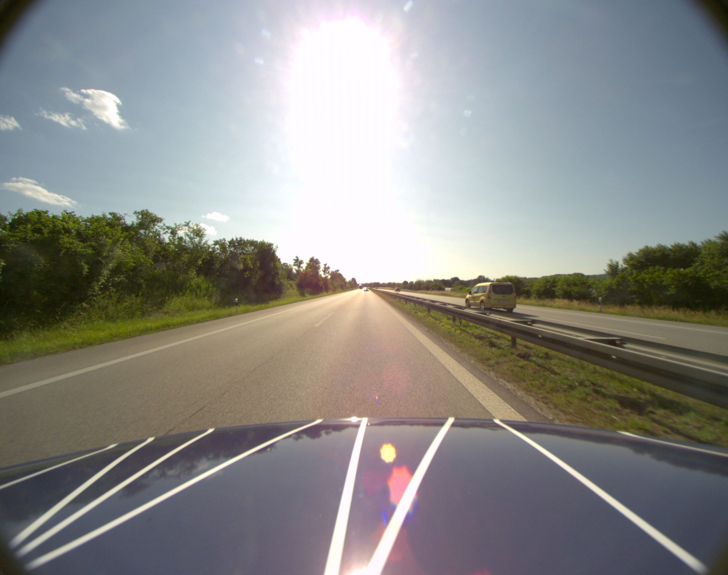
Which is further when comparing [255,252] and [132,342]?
[255,252]

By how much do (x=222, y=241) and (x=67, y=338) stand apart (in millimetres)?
21477

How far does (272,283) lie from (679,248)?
347 ft

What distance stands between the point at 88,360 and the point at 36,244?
7292 mm

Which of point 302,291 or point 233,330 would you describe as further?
point 302,291

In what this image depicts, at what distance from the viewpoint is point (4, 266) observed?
26.5 feet

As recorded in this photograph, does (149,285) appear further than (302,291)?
No

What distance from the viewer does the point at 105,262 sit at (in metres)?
11.8

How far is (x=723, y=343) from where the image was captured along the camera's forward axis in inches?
305

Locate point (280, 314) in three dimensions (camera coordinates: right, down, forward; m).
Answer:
(-5.51, 1.59, 16.56)

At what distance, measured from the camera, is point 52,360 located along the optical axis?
6.87 m

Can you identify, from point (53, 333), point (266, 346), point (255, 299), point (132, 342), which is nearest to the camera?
point (266, 346)

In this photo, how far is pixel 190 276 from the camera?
19.8 meters

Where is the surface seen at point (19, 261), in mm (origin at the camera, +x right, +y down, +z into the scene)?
(-12446, -1049, 9201)

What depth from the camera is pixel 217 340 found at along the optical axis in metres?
8.60

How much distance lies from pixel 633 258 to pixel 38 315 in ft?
372

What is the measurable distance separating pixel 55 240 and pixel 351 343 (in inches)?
507

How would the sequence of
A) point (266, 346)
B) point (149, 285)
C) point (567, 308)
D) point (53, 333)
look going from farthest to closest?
1. point (567, 308)
2. point (149, 285)
3. point (53, 333)
4. point (266, 346)

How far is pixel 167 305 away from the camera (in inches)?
617

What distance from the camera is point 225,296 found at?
75.3 feet

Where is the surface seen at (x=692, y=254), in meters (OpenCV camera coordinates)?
(88.58, -9.63, 69.32)

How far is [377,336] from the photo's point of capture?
852 cm

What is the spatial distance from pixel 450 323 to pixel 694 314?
21242 mm
